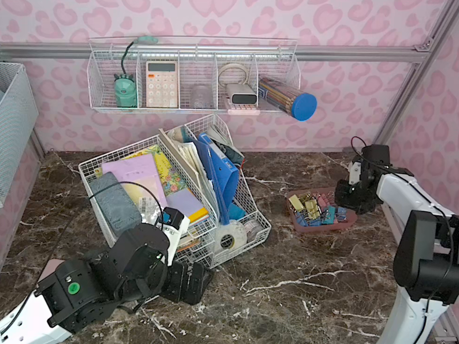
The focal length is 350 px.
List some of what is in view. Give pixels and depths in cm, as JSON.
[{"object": "small pink grey device", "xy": [241, 98], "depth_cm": 90.8}, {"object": "floral colourful book", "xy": [170, 179], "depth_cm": 88.1}, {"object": "large white tape roll", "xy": [238, 233], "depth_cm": 94.9}, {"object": "tape roll on shelf", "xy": [228, 65], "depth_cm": 97.2}, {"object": "pink calculator", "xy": [161, 76], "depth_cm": 96.3}, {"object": "blue file folder", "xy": [222, 174], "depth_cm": 89.5}]
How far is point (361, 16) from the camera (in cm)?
91.8
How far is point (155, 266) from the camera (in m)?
0.497
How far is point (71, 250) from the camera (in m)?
0.994
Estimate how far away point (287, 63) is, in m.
0.977
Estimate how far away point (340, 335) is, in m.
0.840
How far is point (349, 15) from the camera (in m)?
0.918
